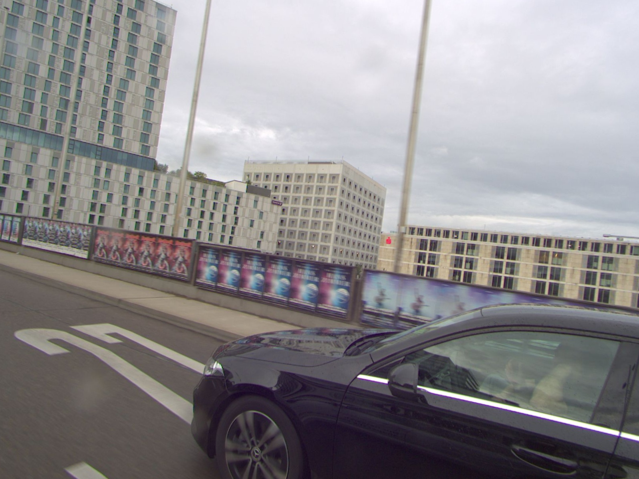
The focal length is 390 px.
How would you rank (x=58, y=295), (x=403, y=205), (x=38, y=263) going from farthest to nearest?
(x=38, y=263), (x=58, y=295), (x=403, y=205)

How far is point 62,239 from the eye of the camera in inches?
452

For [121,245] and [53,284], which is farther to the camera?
[121,245]

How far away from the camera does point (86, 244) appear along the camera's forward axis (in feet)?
35.4

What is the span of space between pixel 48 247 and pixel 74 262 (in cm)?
137

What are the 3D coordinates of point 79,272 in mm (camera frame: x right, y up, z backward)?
(-6424, -864, -10616)

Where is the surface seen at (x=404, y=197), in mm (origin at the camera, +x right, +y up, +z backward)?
(1475, 691, -6808)

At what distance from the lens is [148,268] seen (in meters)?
9.41

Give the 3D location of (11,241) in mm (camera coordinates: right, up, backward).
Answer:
(-10068, -72, -12977)

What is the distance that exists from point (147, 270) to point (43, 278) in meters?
2.24

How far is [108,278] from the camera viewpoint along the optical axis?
10182mm

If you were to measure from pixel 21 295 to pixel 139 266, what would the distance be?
2.50 metres

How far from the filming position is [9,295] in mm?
7263

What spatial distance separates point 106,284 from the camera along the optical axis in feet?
30.1

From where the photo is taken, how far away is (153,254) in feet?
30.7

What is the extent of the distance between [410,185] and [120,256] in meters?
7.40

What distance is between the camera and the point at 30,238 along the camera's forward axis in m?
12.3

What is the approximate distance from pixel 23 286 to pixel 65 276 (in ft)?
4.55

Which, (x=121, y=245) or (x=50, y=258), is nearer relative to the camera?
(x=121, y=245)

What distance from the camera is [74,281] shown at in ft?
29.8

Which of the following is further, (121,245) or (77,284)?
(121,245)

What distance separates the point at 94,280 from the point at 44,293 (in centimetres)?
178

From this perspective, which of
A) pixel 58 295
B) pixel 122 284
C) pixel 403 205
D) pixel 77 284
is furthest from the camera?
pixel 122 284
